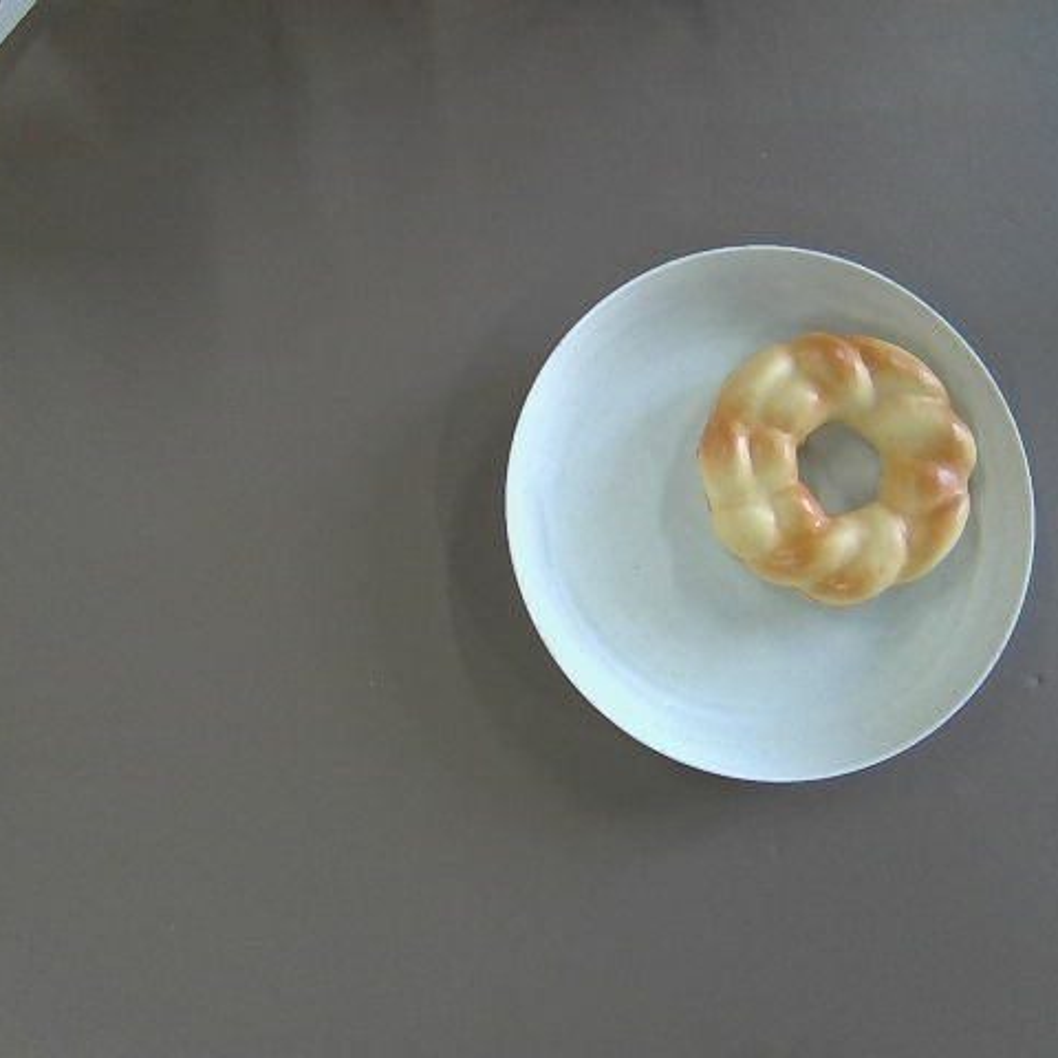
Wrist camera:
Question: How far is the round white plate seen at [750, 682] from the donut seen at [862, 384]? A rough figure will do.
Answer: about 0.12 meters

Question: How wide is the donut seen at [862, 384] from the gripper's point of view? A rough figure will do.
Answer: about 0.10 meters

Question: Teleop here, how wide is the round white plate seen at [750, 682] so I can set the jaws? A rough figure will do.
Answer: about 0.20 meters

